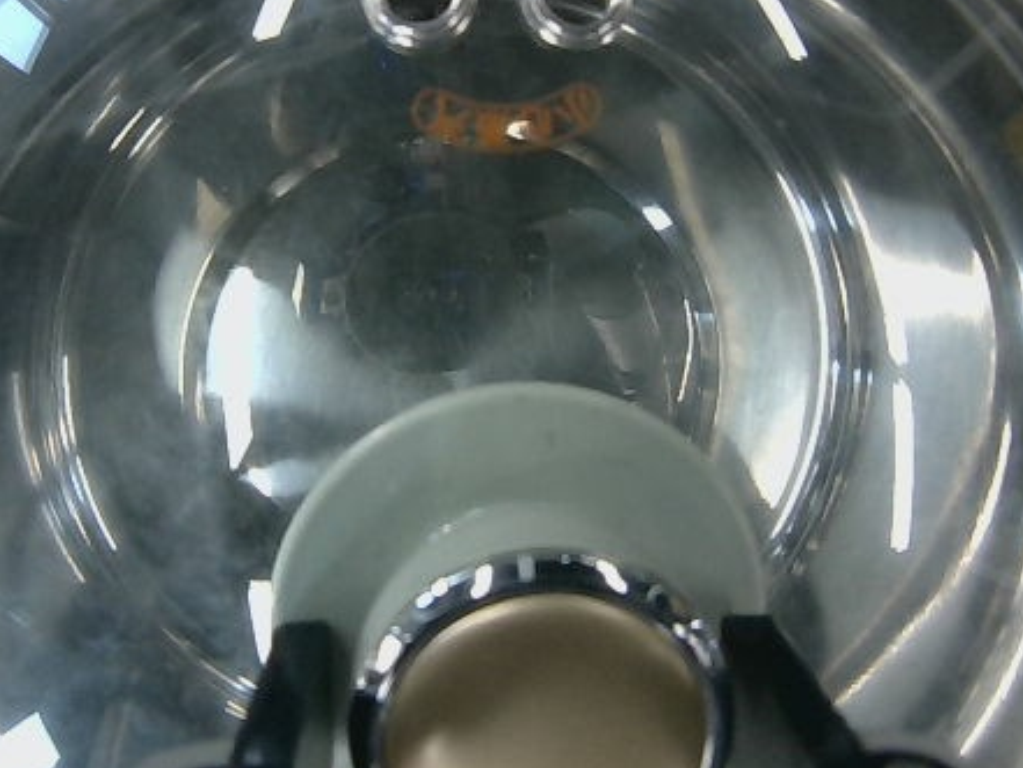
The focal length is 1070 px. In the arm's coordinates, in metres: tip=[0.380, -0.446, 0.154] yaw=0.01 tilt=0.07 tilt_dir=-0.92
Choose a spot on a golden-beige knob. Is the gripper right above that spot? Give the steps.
Golden-beige knob: at (537, 718)
Going straight down, the gripper lands at: (525, 672)
Gap right in the image ≈ -0.003 m
Gap up in the image ≈ 0.015 m (as if seen from straight overhead; perspective puts the point's pixel below the landing spot)
Image right, in the arm's axes = (cos(yaw), sin(yaw)) = (cos(0.01), sin(0.01)) = (1.000, 0.010)
Image up, in the arm's axes = (-sin(yaw), cos(yaw)) = (-0.010, 1.000)
Move = gap right · image right + gap up · image up = -0.003 · (1.000, 0.010) + 0.015 · (-0.010, 1.000) = (-0.003, 0.015) m
New position = tip + move = (0.380, -0.446) + (-0.003, 0.015) = (0.377, -0.431) m
Length of the move = √((-0.003)² + 0.015²) = 0.015 m
Lined up (within 0.02 m)? 0.015 < 0.02, so yes
